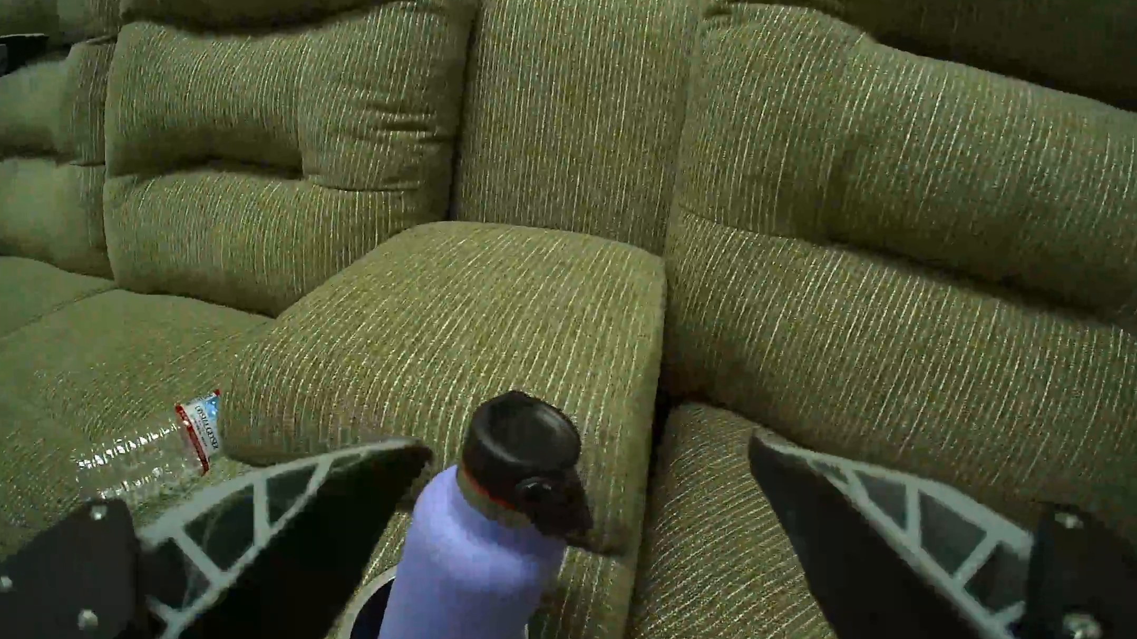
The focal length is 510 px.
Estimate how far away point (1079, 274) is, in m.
0.367
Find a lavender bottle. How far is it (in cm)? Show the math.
Position in the image: (494, 519)
Edge pixels: (412, 521), (539, 600)
Apparent size = sqrt((539 - 412)^2 + (600 - 521)^2) = 150 px
Real size: about 6.6 cm
Depth = focal length * real size / apparent size = 510 * 6.6 / 150 = 22.4 cm
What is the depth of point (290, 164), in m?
0.637
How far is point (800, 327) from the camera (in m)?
0.503
